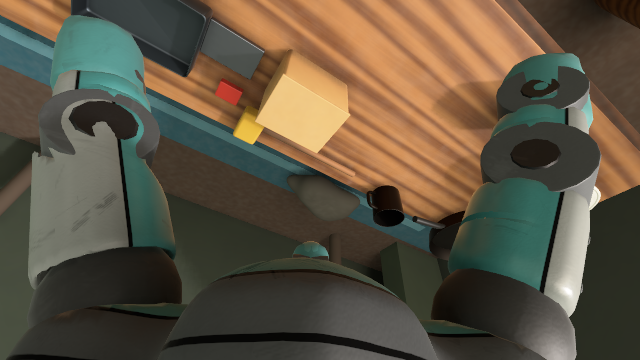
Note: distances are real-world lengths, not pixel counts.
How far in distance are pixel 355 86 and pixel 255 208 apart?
2113 millimetres

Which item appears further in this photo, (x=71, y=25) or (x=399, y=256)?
(x=399, y=256)

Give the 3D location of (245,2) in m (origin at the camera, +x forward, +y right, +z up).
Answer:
(0.570, -0.146, 0.348)

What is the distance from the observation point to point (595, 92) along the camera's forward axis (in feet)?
2.512

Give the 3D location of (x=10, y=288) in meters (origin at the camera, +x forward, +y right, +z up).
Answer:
(1.669, -1.776, -0.622)

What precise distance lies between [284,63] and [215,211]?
233.1 centimetres

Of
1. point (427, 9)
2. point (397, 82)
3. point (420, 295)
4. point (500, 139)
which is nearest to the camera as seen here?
point (500, 139)

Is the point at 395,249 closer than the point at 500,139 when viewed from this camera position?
No

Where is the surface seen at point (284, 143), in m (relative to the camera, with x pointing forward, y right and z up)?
(0.829, -0.101, 0.104)

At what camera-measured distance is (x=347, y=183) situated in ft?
3.091

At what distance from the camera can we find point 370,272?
3348mm

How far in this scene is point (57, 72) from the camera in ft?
0.248

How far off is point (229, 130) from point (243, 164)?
319mm

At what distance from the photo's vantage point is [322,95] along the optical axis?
0.585m

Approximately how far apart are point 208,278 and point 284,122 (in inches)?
81.81

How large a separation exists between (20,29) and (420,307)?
331.4 centimetres

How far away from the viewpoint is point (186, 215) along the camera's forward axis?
8.209 ft

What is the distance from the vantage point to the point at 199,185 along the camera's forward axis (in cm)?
243.3

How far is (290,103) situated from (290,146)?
0.837ft

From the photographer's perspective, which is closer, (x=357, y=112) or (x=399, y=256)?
(x=357, y=112)

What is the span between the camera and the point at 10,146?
2064mm

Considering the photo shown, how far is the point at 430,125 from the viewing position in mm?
765

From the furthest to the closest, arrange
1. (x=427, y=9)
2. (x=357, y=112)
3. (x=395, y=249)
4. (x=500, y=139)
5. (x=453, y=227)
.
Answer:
(x=395, y=249), (x=453, y=227), (x=357, y=112), (x=427, y=9), (x=500, y=139)
